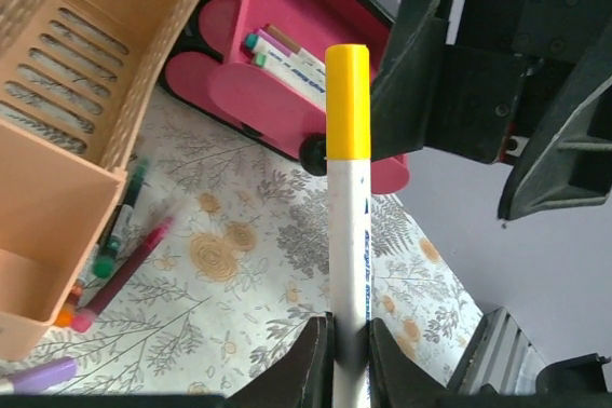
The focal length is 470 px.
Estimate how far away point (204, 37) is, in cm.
39.1
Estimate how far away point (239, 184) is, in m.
0.439
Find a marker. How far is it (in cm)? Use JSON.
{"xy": [345, 56], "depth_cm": 12.3}
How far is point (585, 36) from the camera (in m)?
0.190
